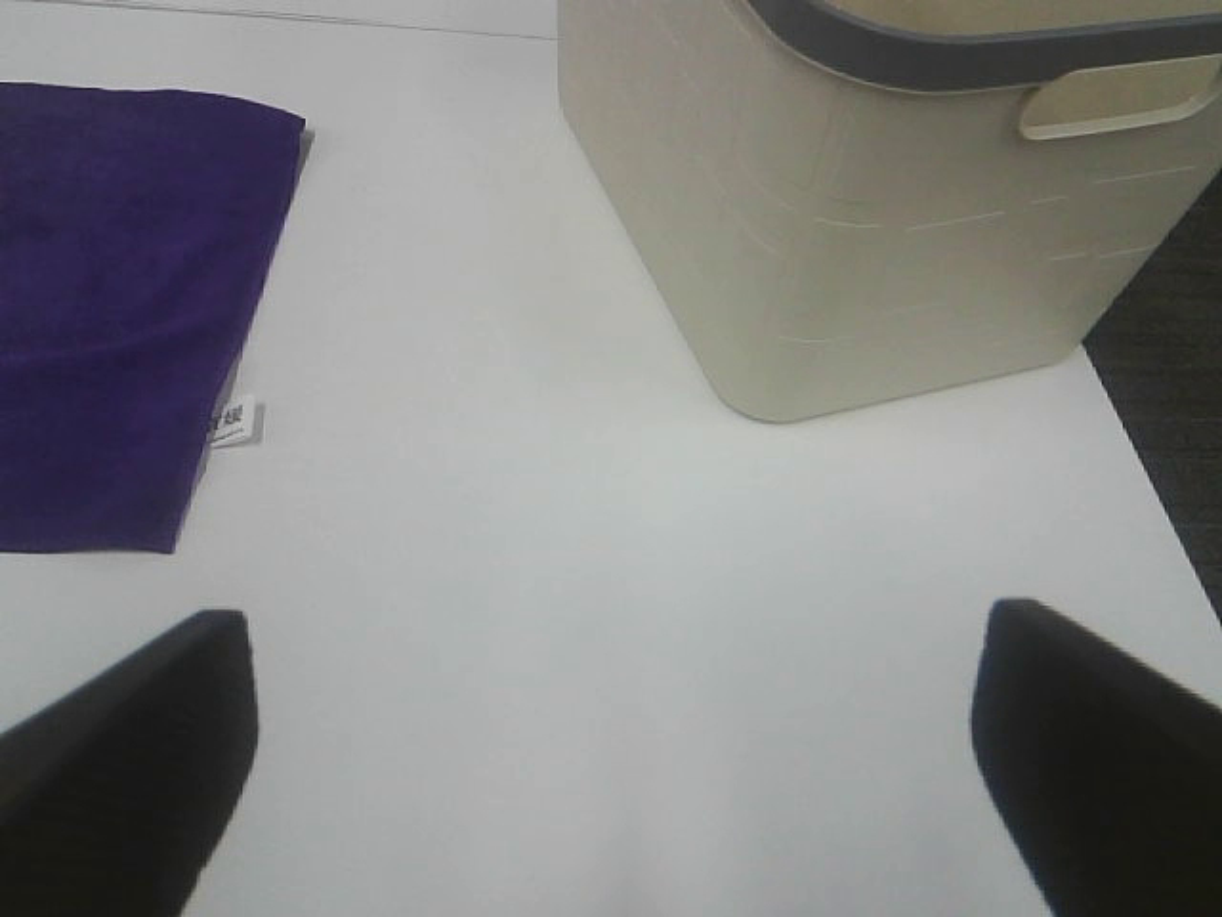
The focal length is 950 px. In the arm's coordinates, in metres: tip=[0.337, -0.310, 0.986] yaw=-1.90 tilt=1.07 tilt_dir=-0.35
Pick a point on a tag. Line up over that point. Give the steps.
Tag: pixel (231, 423)
Where the gripper would land: below the picture
Error right in the picture ~ -0.153 m
Error up in the picture ~ 0.228 m
Picture right, in the arm's axes = (cos(yaw), sin(yaw)) = (cos(-1.90), sin(-1.90)) = (-0.323, -0.946)
Picture up, in the arm's axes = (-sin(yaw), cos(yaw)) = (0.946, -0.323)
Move = error right * picture right + error up * picture up = -0.153 * (-0.323, -0.946) + 0.228 * (0.946, -0.323) = (0.265, 0.071) m
New position = tip + move = (0.337, -0.310) + (0.265, 0.071) = (0.602, -0.239) m
Distance to move = sqrt(0.265**2 + 0.071**2) = 0.274 m
Lined up before the move (within 0.02 m)? 0.274 >= 0.02, so no
